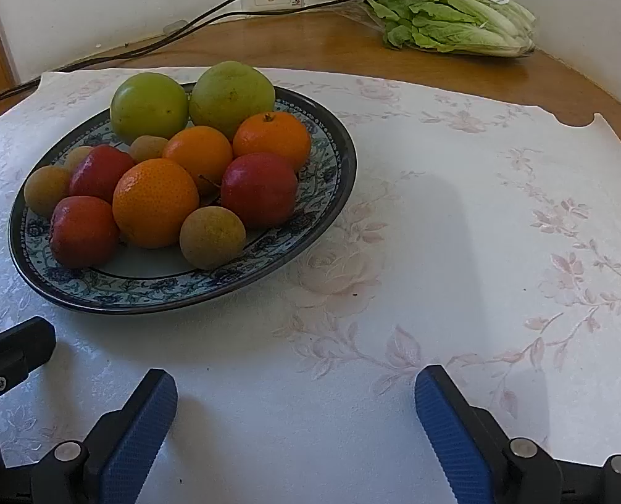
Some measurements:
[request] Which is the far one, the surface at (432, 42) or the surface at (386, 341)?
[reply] the surface at (432, 42)
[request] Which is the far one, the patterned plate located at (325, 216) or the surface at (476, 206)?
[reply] the surface at (476, 206)
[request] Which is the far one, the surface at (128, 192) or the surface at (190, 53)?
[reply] the surface at (190, 53)
